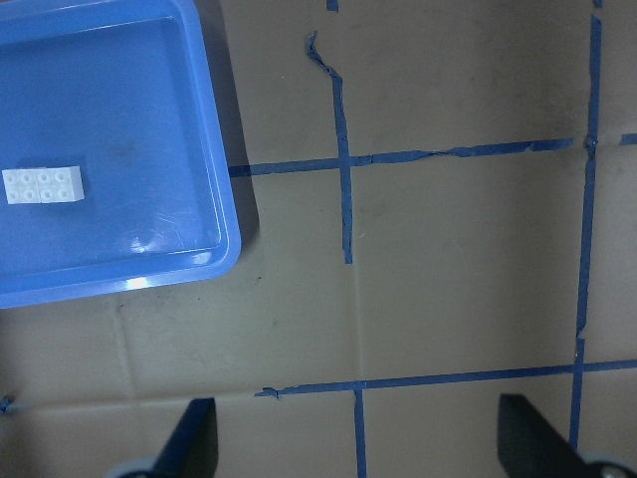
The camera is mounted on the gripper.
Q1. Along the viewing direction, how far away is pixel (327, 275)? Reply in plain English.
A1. Around 47 centimeters.

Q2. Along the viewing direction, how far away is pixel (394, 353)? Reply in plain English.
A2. Around 49 centimeters.

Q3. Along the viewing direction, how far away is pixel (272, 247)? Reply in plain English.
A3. Around 46 centimeters.

